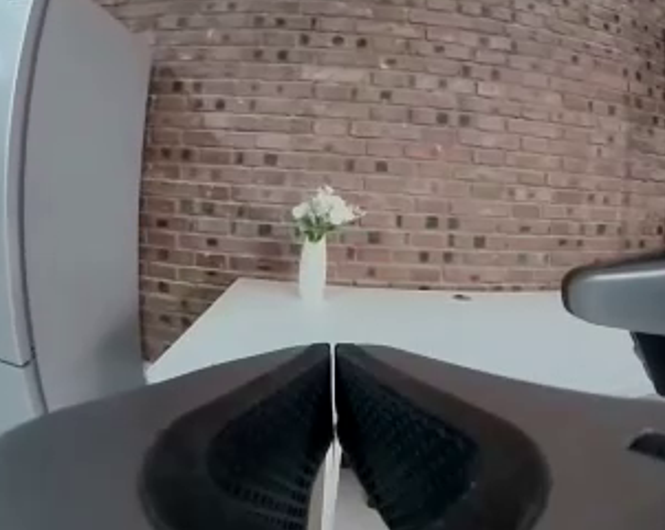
What distance separates pixel x=23, y=216 from the camera? No need to be exact. 21 inches.
In this image, which is closer: pixel x=232, y=245 or pixel x=82, y=80? Pixel x=82, y=80.
Estimate depth: pixel x=221, y=232. No need to be exact. 43 inches.
How far are pixel x=503, y=201 and pixel x=232, y=245 from each other? No need to be exact. 37 inches.
Check whether the distance from the camera to pixel x=622, y=42 exceeds 90 inches. Reply YES or NO. NO.
